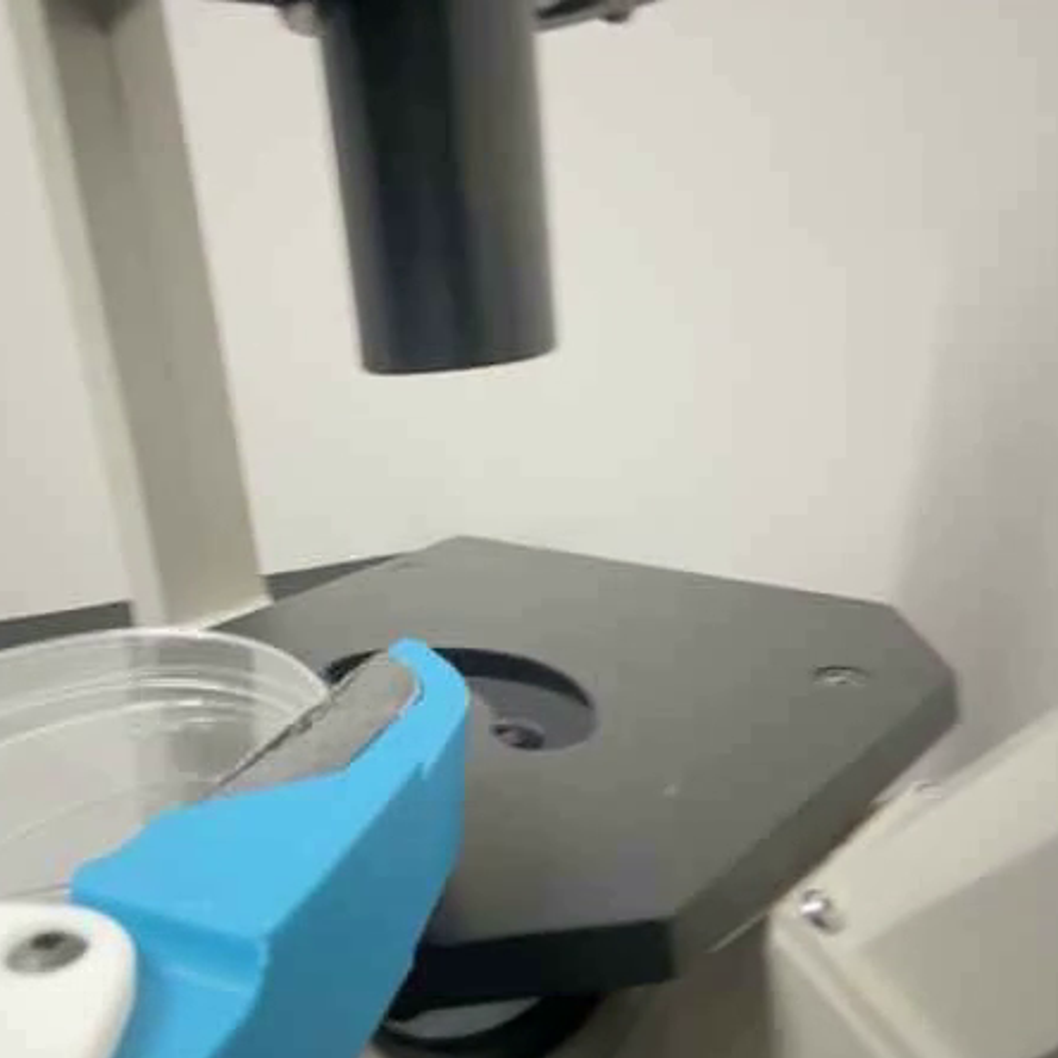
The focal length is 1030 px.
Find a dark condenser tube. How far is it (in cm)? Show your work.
Pixel: (430, 77)
Endpoints: (340, 188), (543, 175)
Size in pixels = sqrt((543 - 340)^2 + (188 - 175)^2) = 203 px
Actual size ≈ 4.3 cm
Depth = focal length * actual size / size in pixels = 1030 * 4.3 / 203 = 21.8 cm
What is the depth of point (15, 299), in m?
1.018
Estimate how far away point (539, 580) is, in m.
0.355
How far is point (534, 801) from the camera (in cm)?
20.9
